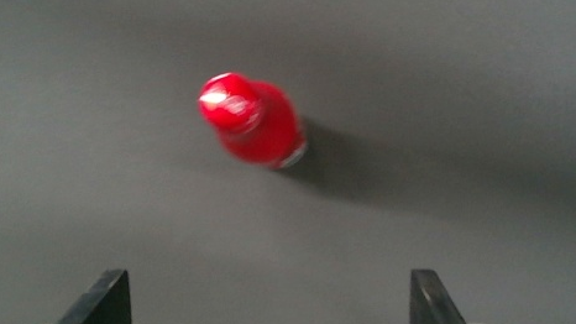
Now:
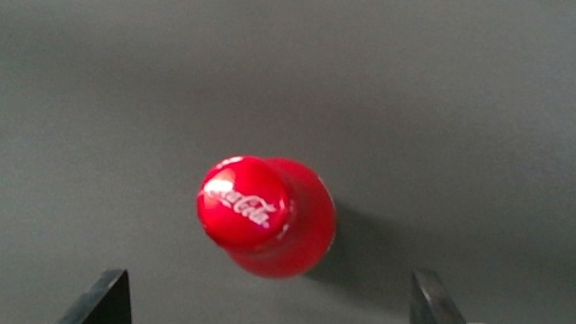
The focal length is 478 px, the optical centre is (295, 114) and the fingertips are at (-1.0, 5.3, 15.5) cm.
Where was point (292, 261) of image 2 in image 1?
[269, 160]
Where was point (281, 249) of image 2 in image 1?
[262, 151]
